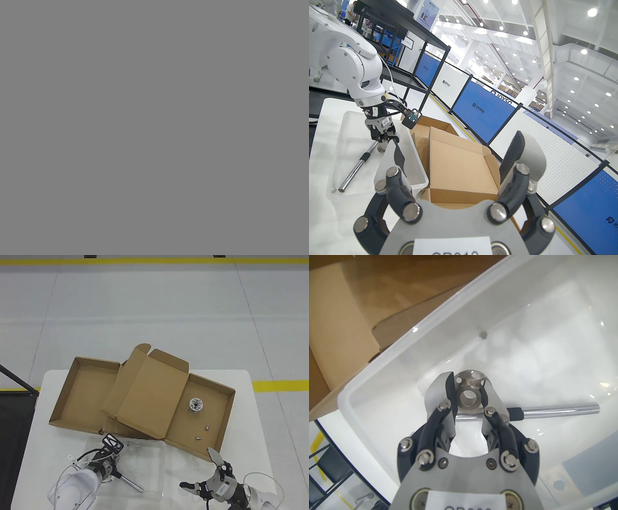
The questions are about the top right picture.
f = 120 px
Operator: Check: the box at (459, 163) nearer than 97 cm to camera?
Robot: yep
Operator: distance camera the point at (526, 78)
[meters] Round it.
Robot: 5.44
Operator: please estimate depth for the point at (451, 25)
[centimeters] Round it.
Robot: 549
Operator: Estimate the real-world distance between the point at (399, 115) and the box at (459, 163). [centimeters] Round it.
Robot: 43
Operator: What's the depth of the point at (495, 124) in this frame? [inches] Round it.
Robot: 95
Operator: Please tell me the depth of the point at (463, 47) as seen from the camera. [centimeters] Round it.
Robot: 588
